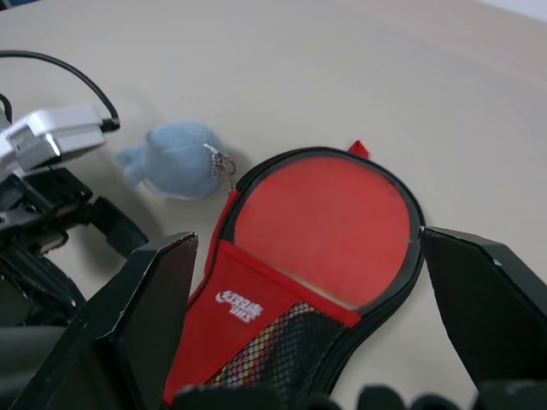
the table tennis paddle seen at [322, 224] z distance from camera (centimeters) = 29.7
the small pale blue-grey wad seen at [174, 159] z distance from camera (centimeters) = 29.1
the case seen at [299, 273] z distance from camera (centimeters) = 27.1
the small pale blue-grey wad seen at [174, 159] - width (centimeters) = 7.8
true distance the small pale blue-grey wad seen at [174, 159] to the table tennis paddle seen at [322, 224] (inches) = 5.5
